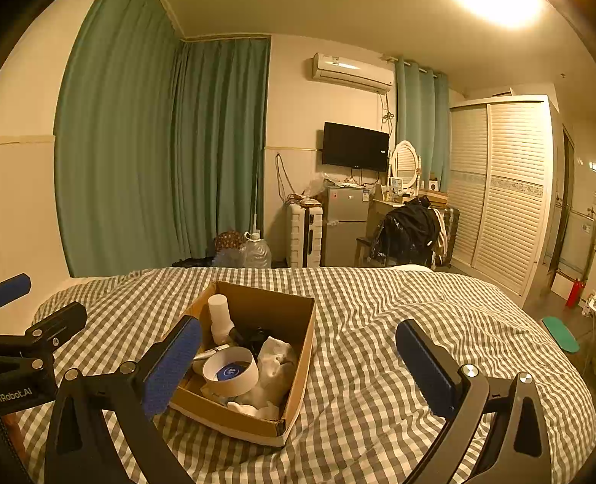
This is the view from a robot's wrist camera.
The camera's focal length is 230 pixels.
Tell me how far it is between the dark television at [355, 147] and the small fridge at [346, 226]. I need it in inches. 33.9
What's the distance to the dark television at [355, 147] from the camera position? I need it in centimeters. 222.6
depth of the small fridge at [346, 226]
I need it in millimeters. 2083
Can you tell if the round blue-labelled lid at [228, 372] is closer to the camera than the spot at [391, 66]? yes
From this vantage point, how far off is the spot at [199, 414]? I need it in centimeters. 19.9
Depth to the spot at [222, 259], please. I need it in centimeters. 193.2
